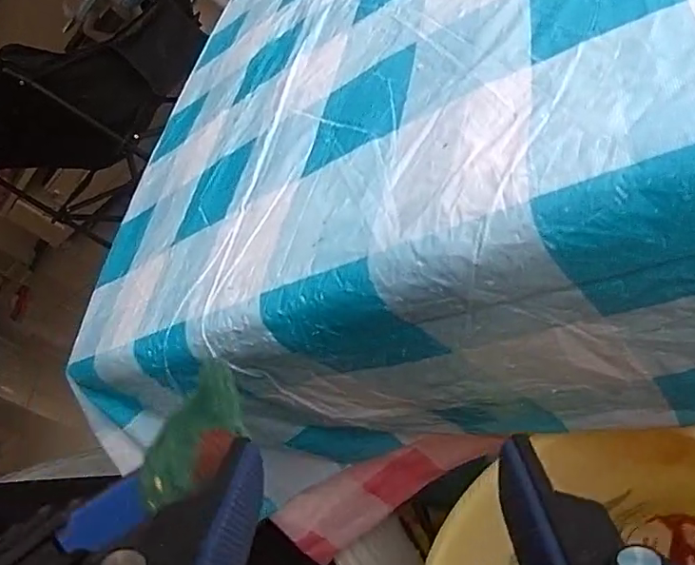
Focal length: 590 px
Depth estimate for the surface at (312, 170), please. (Unit: mm) Say it as you would aloud. -> two hundred thirty-eight millimetres
I'm wondering how far the surface at (322, 316) is from the surface at (462, 246). (Unit: mm) Say it as you would aloud. -> sixty millimetres
Which of the surface at (63, 266) and the surface at (513, 144) is at the greater distance from the camera? -> the surface at (63, 266)
Is the gap between the camera and the surface at (322, 316) smaller than 93 millimetres? Write 1 for yes and 0 for no. -> 0
